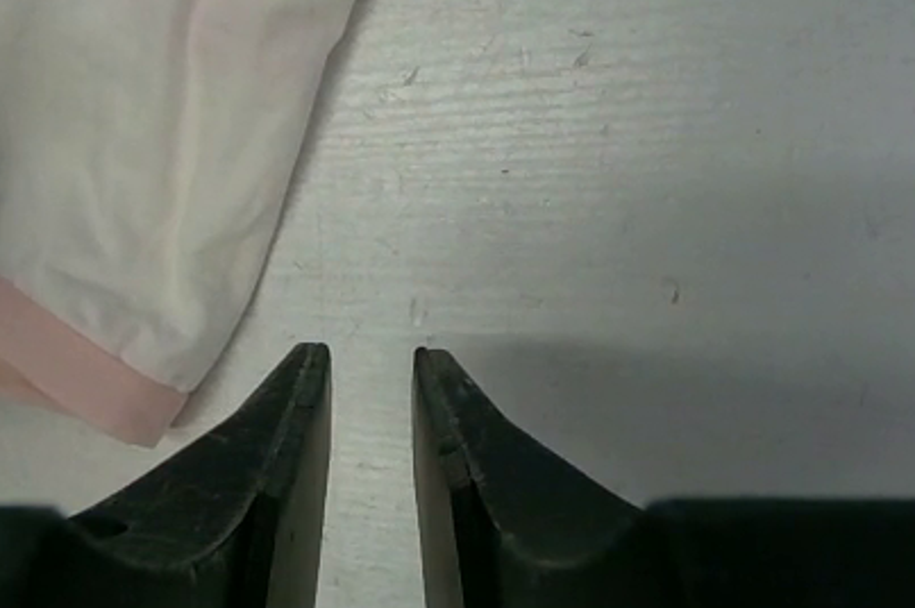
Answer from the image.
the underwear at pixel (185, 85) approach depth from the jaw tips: 8.1 cm
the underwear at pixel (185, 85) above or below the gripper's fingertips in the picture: Above
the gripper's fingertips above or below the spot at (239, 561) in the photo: Above
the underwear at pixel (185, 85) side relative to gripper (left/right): Left
